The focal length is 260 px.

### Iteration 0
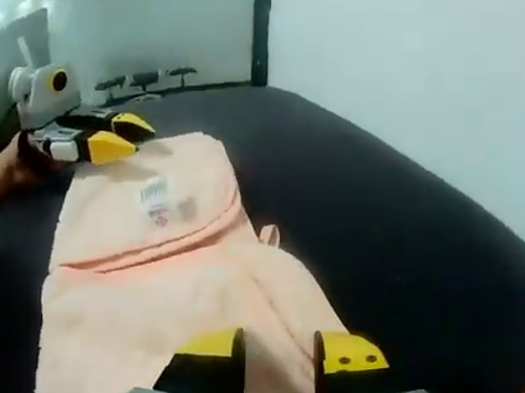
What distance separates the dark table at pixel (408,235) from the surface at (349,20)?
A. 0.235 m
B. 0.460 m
B.

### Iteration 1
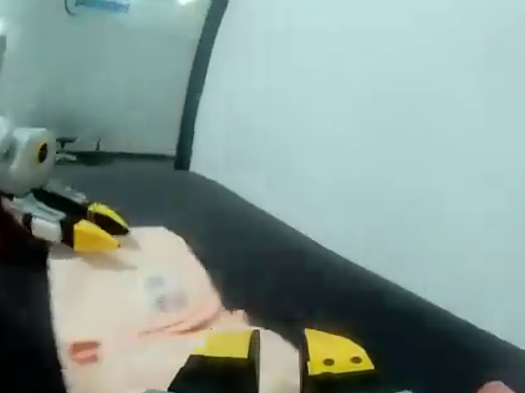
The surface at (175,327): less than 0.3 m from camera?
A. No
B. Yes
B.
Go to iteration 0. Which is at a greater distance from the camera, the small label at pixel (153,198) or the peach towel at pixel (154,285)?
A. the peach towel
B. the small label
B.
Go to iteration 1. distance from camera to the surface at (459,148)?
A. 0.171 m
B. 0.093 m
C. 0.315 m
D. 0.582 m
C.
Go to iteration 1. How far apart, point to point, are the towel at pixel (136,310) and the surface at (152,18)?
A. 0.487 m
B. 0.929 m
B.
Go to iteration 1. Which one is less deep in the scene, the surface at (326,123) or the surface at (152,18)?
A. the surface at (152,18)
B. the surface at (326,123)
B.
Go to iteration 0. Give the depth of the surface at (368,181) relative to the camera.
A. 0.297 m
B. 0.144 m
A.
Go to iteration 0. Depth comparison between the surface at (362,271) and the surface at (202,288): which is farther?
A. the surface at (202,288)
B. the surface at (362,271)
B.
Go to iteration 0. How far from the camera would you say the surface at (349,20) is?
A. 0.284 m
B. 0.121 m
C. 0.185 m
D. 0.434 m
D.
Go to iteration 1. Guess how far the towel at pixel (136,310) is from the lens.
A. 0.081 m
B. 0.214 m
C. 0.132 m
B.
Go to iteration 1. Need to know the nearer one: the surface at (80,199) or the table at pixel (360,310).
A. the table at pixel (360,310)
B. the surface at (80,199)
B.
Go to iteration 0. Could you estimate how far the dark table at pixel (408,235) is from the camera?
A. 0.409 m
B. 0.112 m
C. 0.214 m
C.
